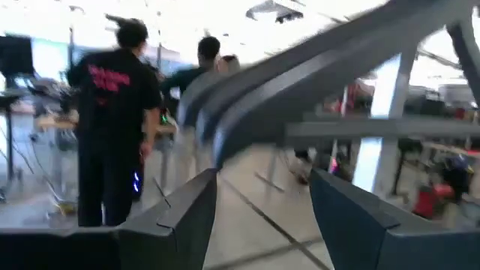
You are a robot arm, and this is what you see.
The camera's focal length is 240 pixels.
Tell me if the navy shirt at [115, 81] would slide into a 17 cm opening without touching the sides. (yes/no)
No.
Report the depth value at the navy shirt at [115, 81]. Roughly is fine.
Around 126 cm.
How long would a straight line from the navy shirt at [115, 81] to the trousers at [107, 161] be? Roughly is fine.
Around 45 cm.
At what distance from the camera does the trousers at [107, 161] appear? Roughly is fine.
Around 135 cm.
